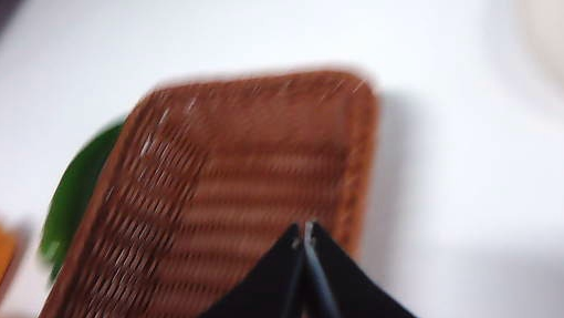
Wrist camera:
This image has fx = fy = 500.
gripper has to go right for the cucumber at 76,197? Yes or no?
no
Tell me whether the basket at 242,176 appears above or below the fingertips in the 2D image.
above
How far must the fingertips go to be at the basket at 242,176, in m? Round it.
0.24m
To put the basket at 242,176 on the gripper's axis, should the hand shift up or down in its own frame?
down
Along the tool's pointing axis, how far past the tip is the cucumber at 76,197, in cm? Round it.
22cm
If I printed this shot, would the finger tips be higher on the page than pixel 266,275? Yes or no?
yes
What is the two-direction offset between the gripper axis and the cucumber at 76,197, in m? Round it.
0.17m left / 0.10m down
